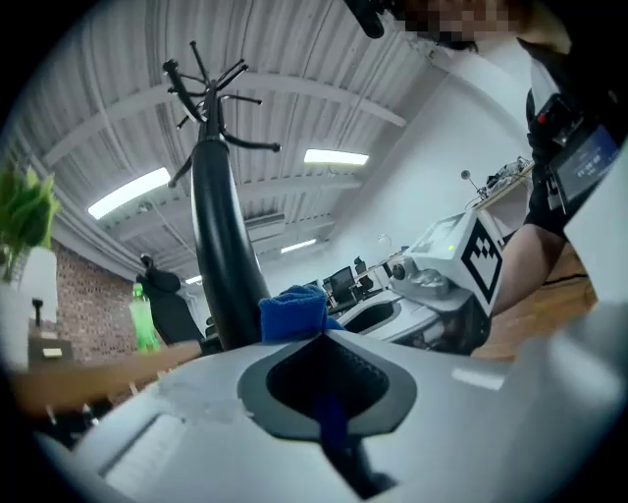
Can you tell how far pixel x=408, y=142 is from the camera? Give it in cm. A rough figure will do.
Its depth is about 221 cm.
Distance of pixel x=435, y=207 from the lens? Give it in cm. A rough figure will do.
235 cm or so.
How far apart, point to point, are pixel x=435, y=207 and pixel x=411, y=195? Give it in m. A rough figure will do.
~0.55 m
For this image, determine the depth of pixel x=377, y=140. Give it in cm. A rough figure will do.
It's roughly 265 cm from the lens.
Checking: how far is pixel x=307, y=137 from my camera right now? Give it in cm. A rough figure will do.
Close to 208 cm.
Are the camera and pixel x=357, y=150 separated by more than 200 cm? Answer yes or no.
yes
